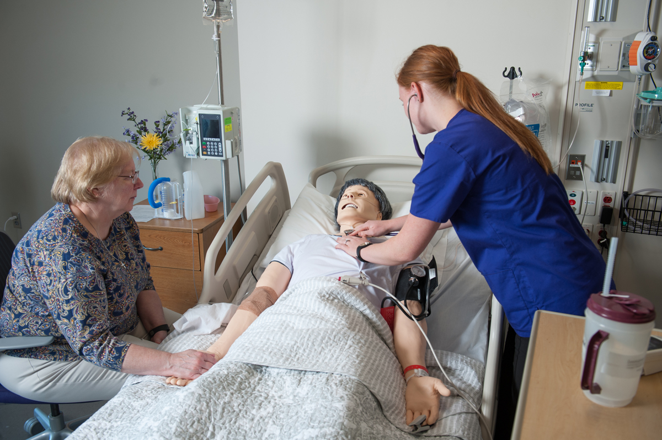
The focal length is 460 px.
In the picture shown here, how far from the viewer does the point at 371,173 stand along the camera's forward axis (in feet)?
8.84

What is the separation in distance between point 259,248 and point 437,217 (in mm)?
1242

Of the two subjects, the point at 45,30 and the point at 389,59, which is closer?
the point at 389,59

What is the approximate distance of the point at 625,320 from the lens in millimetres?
748

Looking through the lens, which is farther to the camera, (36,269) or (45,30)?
(45,30)

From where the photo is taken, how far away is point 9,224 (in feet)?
11.5

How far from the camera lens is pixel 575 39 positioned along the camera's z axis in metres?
2.22

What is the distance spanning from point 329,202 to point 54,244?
131 cm

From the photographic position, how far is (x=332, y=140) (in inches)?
107

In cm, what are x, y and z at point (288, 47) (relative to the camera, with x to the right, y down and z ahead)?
(-24, -97, 262)

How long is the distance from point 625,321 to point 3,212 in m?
4.04

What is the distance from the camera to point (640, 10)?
213 centimetres

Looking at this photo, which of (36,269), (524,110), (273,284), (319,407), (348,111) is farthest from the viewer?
(348,111)

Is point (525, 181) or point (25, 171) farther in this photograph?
point (25, 171)

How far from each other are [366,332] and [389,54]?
1623 millimetres

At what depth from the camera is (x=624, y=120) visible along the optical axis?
2268 mm

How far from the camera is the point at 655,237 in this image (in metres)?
2.36

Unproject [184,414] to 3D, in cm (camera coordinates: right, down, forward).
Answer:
(-34, 45, 107)

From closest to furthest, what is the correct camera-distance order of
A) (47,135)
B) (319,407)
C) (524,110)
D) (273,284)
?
(319,407), (273,284), (524,110), (47,135)

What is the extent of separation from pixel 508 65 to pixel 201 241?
183 centimetres

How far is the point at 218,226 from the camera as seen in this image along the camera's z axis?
8.78 feet

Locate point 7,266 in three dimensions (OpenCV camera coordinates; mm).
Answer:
(-1244, 177, 1781)

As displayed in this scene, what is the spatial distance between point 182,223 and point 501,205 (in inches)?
69.7
